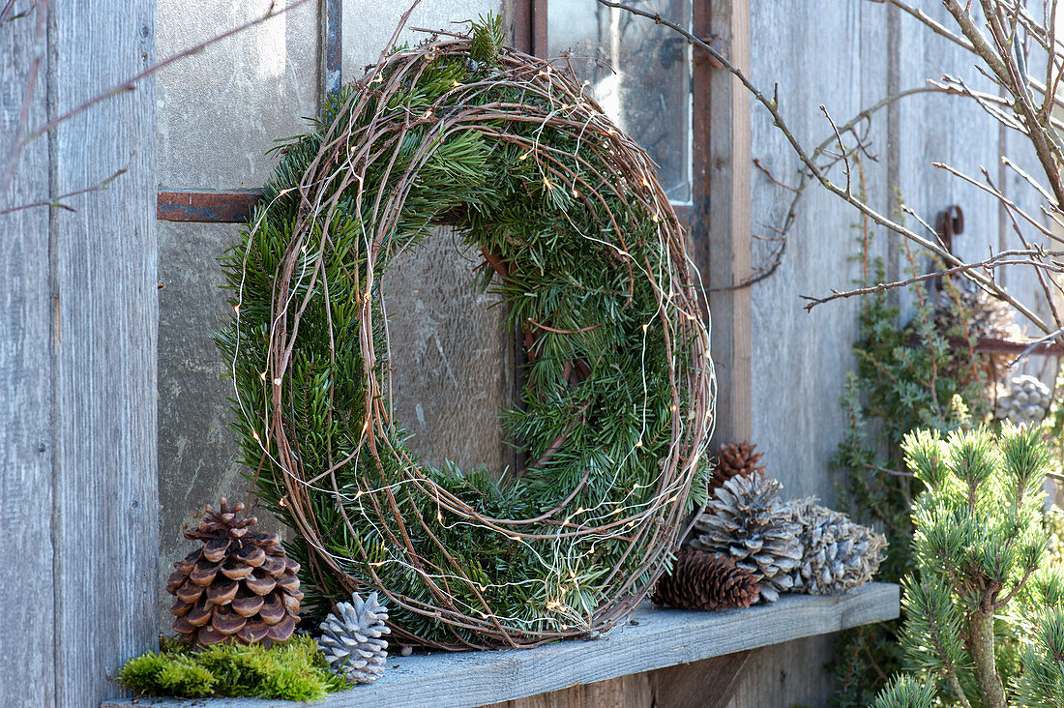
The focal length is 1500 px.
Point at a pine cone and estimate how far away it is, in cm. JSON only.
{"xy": [234, 583], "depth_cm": 101.0}
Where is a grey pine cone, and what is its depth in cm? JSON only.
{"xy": [753, 531], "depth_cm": 132.6}
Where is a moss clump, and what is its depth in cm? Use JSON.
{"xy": [233, 671], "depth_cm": 98.8}
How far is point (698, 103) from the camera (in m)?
1.47
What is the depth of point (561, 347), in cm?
127.6
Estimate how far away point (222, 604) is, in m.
1.01
